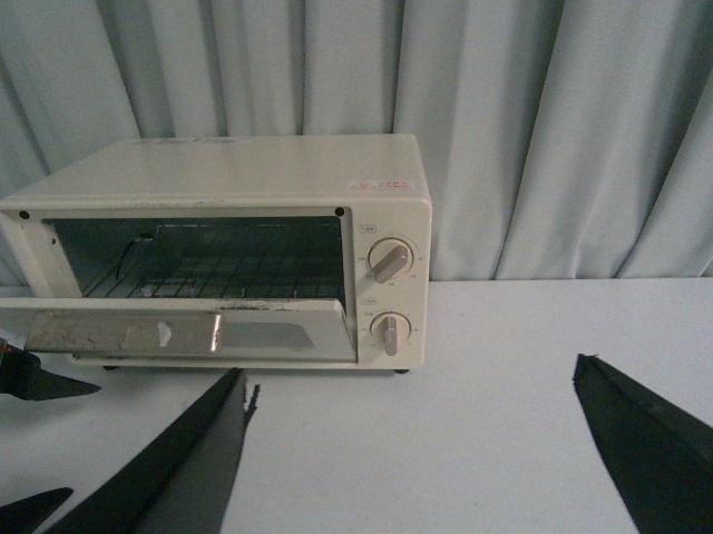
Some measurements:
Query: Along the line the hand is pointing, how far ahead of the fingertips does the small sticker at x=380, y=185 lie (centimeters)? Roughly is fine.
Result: Looks like 26 centimeters.
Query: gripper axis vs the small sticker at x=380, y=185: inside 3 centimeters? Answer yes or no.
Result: no
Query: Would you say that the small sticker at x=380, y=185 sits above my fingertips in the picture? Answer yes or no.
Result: Yes.
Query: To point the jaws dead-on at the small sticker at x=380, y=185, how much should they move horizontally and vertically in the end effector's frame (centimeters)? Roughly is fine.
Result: Shift 1 centimeter right and 5 centimeters down.
